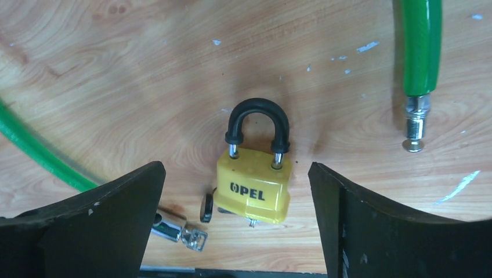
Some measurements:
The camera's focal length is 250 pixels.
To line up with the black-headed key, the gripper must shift left.
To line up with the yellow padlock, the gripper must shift right.
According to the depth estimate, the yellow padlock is 144 mm from the camera.
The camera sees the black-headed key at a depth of 197 mm.
